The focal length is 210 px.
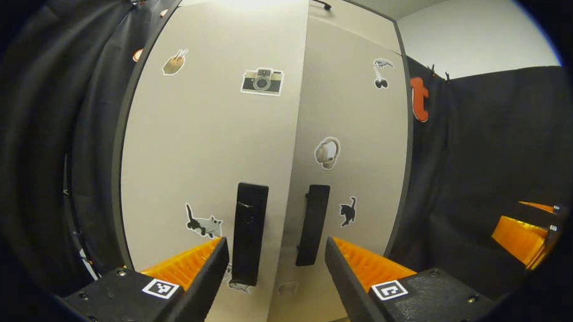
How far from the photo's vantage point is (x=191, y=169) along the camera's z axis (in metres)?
0.193

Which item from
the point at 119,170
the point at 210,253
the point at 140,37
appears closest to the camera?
the point at 210,253

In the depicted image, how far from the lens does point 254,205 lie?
19.8cm

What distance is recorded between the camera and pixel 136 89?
184 mm

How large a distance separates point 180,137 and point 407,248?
953mm

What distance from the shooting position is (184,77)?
0.193 meters

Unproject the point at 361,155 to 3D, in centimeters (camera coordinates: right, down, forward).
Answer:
(11.2, -0.8, 28.7)

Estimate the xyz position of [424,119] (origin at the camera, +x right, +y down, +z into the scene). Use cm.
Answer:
(62.5, -20.5, 73.9)

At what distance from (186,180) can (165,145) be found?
5.0 centimetres

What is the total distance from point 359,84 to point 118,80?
70.0 cm

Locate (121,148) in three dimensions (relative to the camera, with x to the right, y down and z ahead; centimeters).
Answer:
(-19.8, -1.5, 18.1)

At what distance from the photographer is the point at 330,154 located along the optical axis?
0.899ft

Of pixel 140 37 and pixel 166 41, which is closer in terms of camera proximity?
pixel 166 41

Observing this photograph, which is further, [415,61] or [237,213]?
[415,61]

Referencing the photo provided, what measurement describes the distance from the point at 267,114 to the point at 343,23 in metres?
0.278

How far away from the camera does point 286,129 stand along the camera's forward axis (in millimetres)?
205

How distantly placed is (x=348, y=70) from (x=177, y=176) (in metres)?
0.297

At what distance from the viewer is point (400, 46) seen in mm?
319

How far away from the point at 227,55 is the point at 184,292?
0.251 metres

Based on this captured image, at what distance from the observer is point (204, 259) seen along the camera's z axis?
108mm

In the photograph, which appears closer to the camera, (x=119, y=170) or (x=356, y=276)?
(x=356, y=276)

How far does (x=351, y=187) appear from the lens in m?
0.284

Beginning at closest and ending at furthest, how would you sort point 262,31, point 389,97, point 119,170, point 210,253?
1. point 210,253
2. point 119,170
3. point 262,31
4. point 389,97
